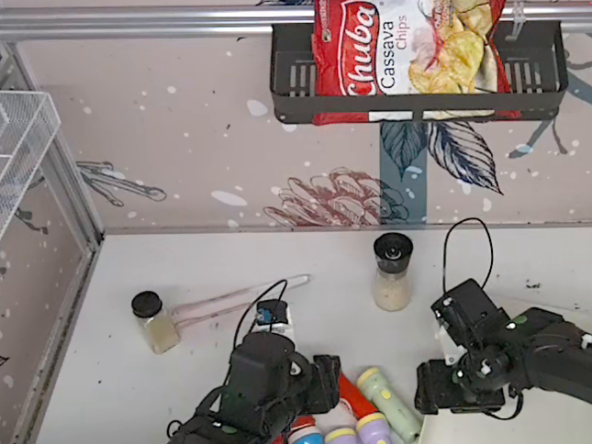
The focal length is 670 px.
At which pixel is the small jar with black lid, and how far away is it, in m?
(161, 328), 1.019 m
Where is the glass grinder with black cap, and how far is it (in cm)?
(391, 250), 104.9 cm
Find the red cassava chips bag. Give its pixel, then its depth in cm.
(367, 38), 88.6 cm
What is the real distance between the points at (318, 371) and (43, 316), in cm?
61.8
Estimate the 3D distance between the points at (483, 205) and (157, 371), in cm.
65.0
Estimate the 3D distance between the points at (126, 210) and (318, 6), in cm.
57.8
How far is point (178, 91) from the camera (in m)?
1.07
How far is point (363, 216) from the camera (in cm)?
126.3
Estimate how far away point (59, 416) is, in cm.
99.8
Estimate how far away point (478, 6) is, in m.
0.88
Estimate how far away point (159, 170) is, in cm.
118.3
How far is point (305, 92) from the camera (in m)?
0.95
